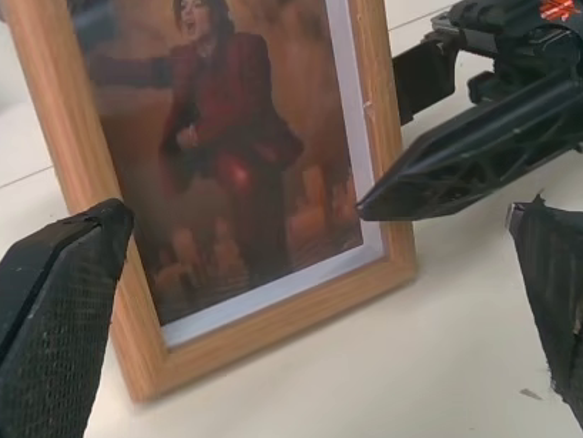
<question>What's the range from the camera to pixel [123, 408], in centimetres? Format: JSON</question>
<answer>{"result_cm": 19.9}</answer>
<question>Say which is more distant from the camera: pixel [419, 283] or pixel [488, 147]. Format: JSON</question>
<answer>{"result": "pixel [419, 283]"}</answer>
<question>So how far is pixel [347, 351] from pixel [429, 149], in centimetres? Format: JSON</question>
<answer>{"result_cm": 8.6}</answer>
<question>How far off is pixel [488, 147] from pixel [419, 283], in centimetres? Format: JSON</question>
<answer>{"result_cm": 8.5}</answer>
<question>quick q: pixel [347, 351] farther from cam than pixel [429, 149]? Format: JSON</question>
<answer>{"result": true}</answer>
<question>How much extra distance from the camera does pixel [538, 22] have compared with pixel [53, 431], in centimetres? Format: JSON</question>
<answer>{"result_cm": 10.7}</answer>
